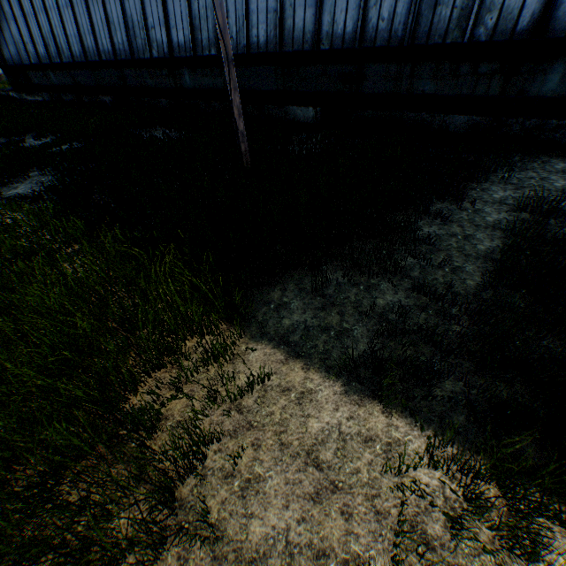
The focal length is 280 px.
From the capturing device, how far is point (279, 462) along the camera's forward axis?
278 centimetres

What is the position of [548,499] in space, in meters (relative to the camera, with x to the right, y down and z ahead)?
(2.26, 1.84, 2.40)

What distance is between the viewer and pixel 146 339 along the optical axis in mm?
3756

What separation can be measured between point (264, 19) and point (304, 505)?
13148 mm

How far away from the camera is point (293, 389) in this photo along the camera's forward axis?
330 cm

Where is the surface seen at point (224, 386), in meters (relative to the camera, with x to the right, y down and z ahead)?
(-0.64, 1.13, 3.10)

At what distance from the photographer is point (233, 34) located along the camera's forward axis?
10516 millimetres

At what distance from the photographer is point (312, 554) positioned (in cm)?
229

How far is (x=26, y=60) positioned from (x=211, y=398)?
28.4m

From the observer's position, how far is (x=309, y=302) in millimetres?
4270

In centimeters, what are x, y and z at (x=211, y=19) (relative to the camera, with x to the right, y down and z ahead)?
(-270, -998, 1073)

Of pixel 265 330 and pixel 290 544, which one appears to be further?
pixel 265 330

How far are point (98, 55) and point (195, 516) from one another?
68.1ft

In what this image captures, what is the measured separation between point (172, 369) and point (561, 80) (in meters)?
10.5

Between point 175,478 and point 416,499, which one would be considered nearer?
point 416,499

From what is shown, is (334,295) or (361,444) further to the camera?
(334,295)

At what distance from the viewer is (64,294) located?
4.43m

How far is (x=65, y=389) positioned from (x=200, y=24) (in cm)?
1377

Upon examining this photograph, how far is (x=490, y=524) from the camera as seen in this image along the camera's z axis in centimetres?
225

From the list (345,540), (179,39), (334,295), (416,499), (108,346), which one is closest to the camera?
(345,540)

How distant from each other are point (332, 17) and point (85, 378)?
36.9ft

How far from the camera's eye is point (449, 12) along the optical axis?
23.5 feet

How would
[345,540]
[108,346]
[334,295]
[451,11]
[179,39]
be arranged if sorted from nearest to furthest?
[345,540] < [108,346] < [334,295] < [451,11] < [179,39]
